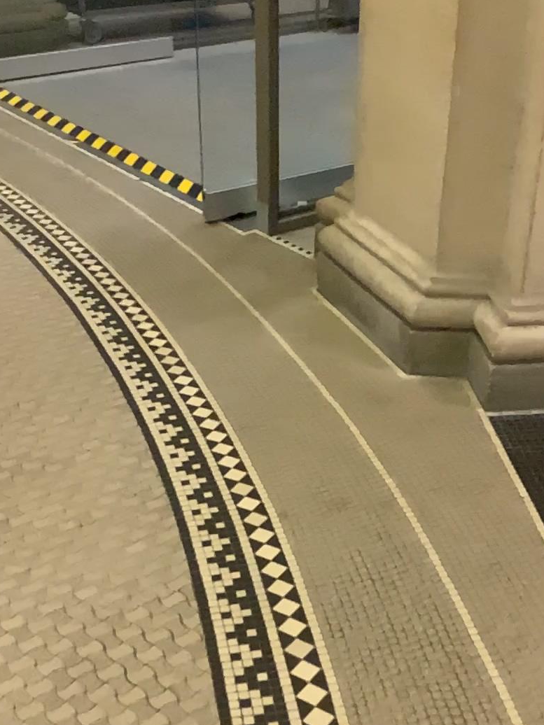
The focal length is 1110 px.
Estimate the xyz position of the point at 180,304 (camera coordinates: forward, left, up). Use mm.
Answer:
(3493, 284, 178)

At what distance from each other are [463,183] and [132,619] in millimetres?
1464

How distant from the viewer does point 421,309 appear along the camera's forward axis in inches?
121

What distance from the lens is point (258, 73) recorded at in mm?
3858

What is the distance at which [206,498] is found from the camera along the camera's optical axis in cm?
252

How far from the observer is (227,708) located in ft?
6.30

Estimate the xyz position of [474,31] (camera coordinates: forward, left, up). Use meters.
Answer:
(2.76, -0.49, 0.80)

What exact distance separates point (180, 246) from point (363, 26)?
112cm

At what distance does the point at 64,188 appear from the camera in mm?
4462

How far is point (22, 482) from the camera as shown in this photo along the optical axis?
2586mm

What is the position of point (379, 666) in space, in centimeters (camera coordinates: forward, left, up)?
(202, -20, -56)

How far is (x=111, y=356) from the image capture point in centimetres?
318

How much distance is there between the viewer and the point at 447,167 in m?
2.93

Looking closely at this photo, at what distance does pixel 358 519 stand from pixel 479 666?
518mm

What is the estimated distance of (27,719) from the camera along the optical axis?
1902 millimetres
